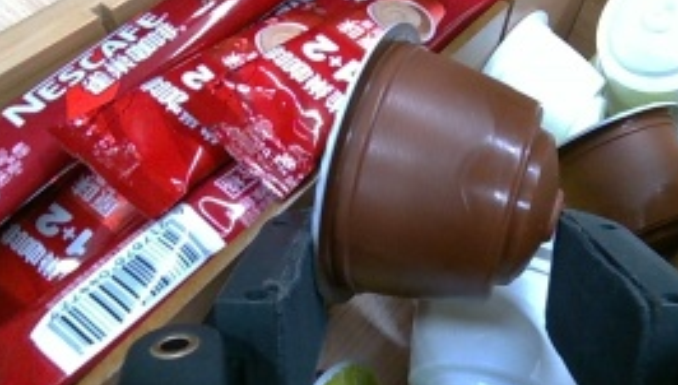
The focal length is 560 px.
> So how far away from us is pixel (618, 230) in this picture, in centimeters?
8.4
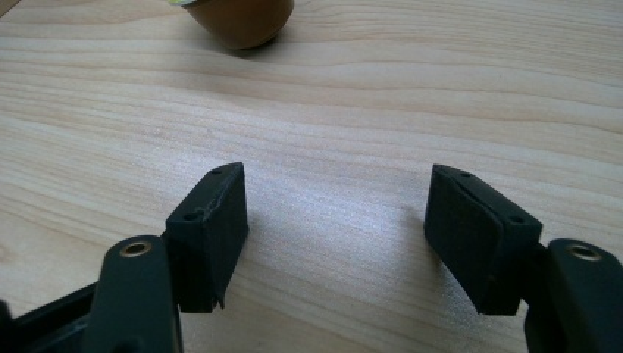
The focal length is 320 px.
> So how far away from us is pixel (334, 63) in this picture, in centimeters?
14.5
